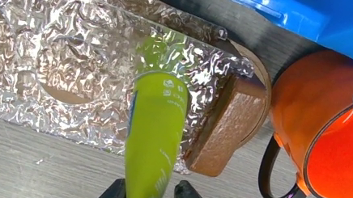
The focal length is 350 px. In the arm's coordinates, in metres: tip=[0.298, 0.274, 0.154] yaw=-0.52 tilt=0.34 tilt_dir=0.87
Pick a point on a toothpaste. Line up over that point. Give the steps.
Toothpaste: pixel (154, 138)
Where the gripper would land: (140, 71)
Gap right in the picture ≈ 0.002 m
Gap up in the picture ≈ 0.025 m (measured parallel to the ground, though from here the point appears below the landing spot)
Picture right, in the arm's axes = (cos(yaw), sin(yaw)) = (cos(-0.52), sin(-0.52)) = (0.868, -0.497)
Picture up, in the arm's axes = (-sin(yaw), cos(yaw)) = (0.497, 0.868)
Move = gap right · picture right + gap up · picture up = 0.002 · (0.868, -0.497) + 0.025 · (0.497, 0.868) = (0.014, 0.021) m
Target = tip + move = (0.298, 0.274) + (0.014, 0.021) = (0.312, 0.295) m
Length of the move = √(0.014² + 0.021²) = 0.025 m
Lined up before moving (within 0.02 m)? 0.025 ≥ 0.02, so no
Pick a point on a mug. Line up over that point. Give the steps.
Mug: pixel (320, 105)
Where the gripper would land: (140, 71)
Gap right in the picture ≈ 0.111 m
Gap up in the picture ≈ -0.001 m
Picture right, in the arm's axes = (cos(yaw), sin(yaw)) = (cos(-0.52), sin(-0.52)) = (0.868, -0.497)
Picture up, in the arm's axes = (-sin(yaw), cos(yaw)) = (0.497, 0.868)
Move = gap right · picture right + gap up · picture up = 0.111 · (0.868, -0.497) + (-0.001) · (0.497, 0.868) = (0.096, -0.056) m
Target = tip + move = (0.298, 0.274) + (0.096, -0.056) = (0.394, 0.218) m
Length of the move = √(0.096² + (-0.056)²) = 0.111 m
Lined up before moving (within 0.02 m)? 0.111 ≥ 0.02, so no
